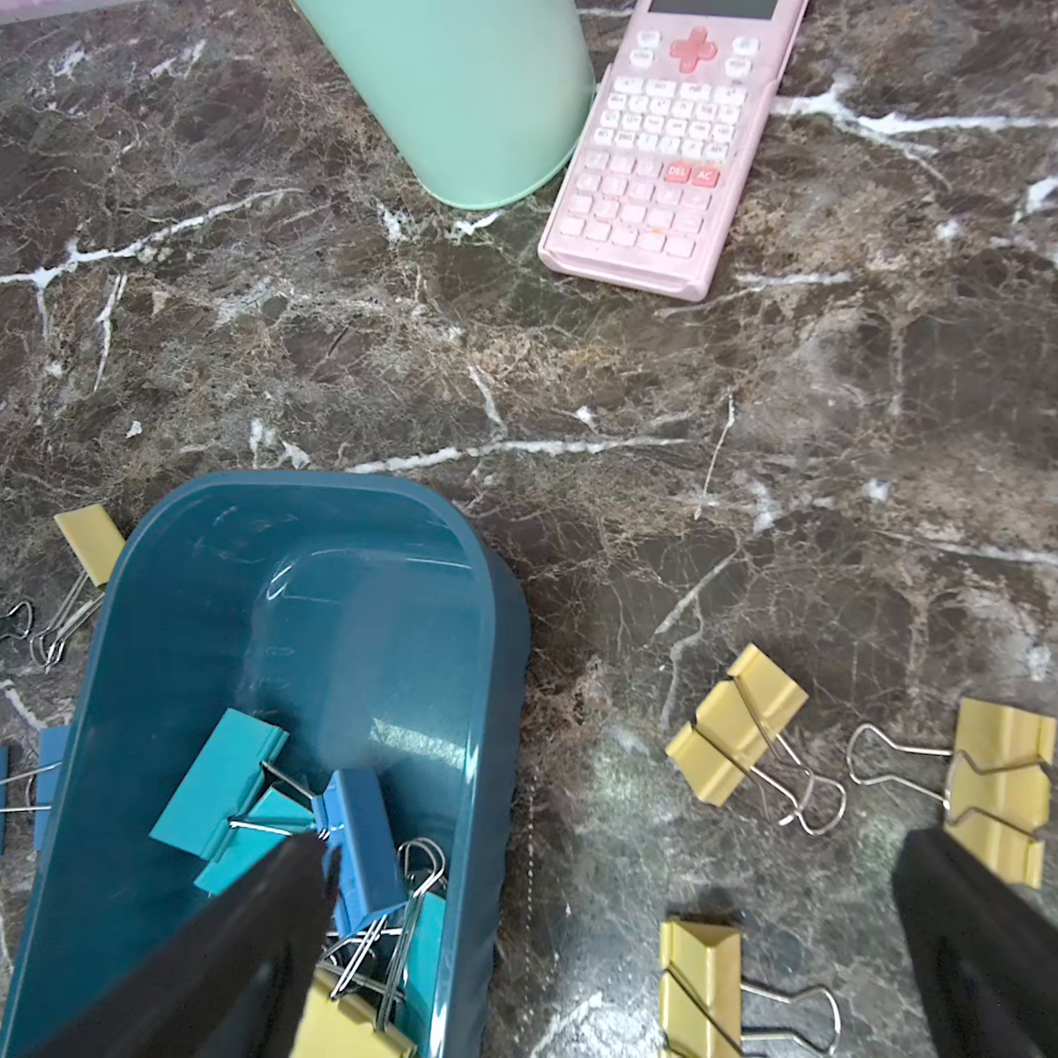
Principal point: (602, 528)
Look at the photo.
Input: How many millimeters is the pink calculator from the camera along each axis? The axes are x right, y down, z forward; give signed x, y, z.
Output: (17, -131, 259)
